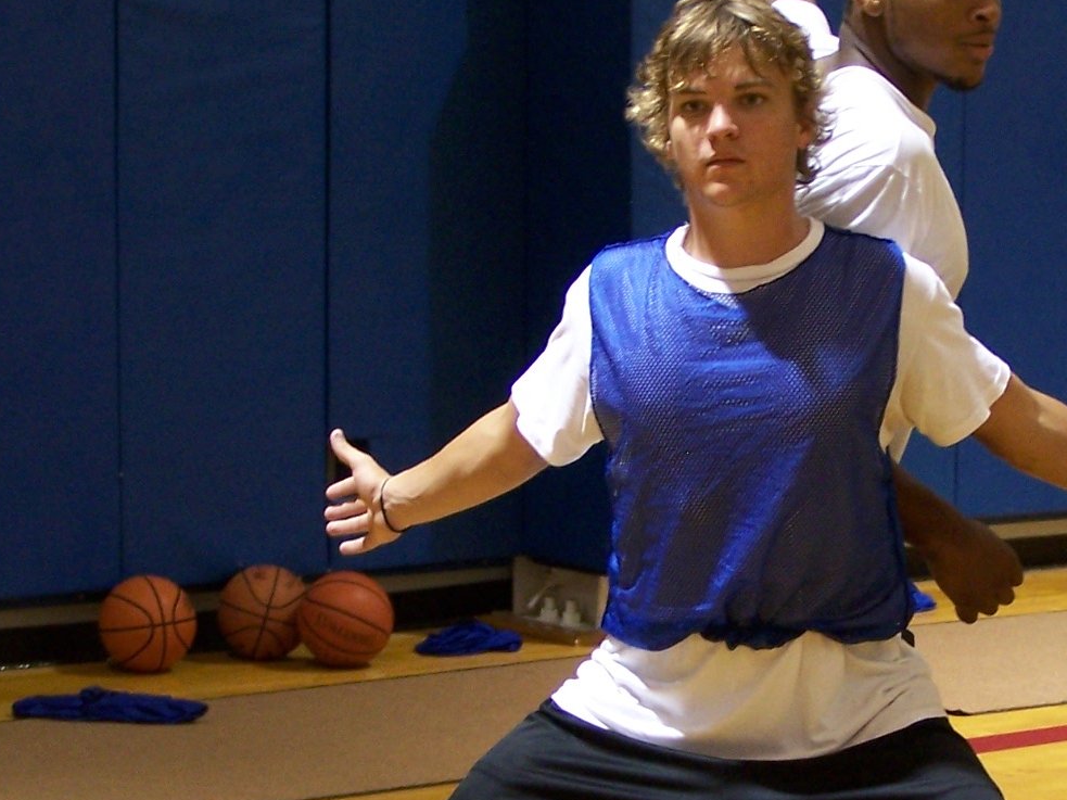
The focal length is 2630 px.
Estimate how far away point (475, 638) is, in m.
7.637
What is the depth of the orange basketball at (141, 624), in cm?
715.6
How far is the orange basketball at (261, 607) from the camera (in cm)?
739.8
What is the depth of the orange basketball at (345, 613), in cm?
727.7
